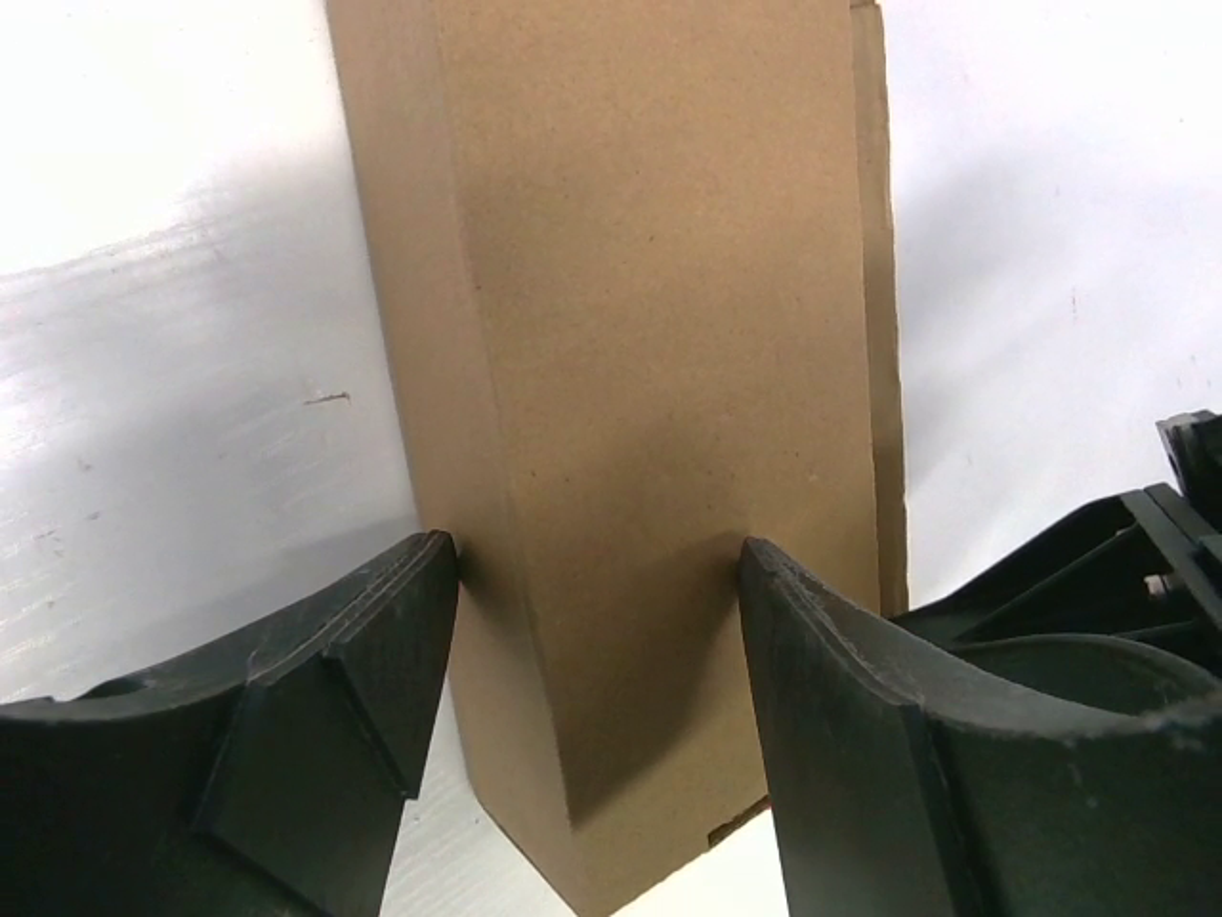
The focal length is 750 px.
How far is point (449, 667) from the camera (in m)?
0.172
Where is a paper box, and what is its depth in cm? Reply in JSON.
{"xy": [650, 383], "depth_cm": 13.5}
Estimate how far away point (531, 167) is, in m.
0.117
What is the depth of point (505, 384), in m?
0.120
